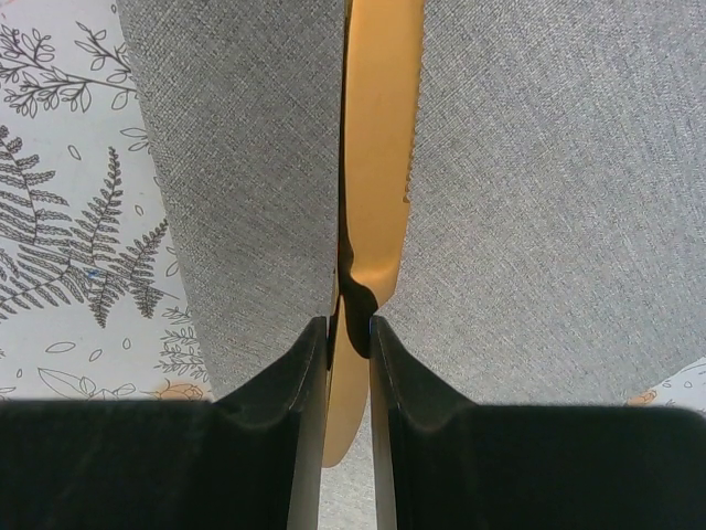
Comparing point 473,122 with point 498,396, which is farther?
point 498,396

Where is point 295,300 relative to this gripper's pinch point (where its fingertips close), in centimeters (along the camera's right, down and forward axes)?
(-2.3, -0.6, 3.2)

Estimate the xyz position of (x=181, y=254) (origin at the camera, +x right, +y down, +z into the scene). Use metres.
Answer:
(-0.063, -0.006, 0.159)

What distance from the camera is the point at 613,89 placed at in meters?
0.151

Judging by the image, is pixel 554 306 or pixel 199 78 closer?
pixel 199 78

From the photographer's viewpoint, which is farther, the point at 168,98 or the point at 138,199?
the point at 138,199

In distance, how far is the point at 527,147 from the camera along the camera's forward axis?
0.159m

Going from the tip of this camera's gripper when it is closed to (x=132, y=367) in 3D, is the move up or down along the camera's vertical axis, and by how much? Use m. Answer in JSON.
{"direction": "down", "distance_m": 0.024}

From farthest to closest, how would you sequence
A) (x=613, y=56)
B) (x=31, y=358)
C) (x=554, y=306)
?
(x=554, y=306)
(x=31, y=358)
(x=613, y=56)

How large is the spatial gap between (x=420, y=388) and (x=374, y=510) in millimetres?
259

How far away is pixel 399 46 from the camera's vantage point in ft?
0.299

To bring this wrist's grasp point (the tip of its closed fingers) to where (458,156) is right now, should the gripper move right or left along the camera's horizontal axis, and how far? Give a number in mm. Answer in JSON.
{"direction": "right", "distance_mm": 39}

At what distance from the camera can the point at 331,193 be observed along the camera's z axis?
156mm

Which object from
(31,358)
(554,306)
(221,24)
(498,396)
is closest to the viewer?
(221,24)

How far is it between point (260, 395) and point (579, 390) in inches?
9.27

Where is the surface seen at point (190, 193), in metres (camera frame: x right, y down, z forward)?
(-0.055, -0.026, 0.145)

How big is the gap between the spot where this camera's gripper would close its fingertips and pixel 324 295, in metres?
0.036

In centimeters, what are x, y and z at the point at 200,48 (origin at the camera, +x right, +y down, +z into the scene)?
(-4.3, -6.3, 12.1)

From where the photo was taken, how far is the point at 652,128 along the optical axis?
0.162 m

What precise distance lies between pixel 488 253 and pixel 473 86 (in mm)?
70

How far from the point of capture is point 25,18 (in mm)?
116

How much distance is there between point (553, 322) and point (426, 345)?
6.5cm

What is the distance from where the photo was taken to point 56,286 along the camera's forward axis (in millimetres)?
164

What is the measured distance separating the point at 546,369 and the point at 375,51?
0.204m

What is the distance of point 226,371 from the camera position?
200 millimetres

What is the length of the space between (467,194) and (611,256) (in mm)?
84

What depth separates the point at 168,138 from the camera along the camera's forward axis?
0.134 m
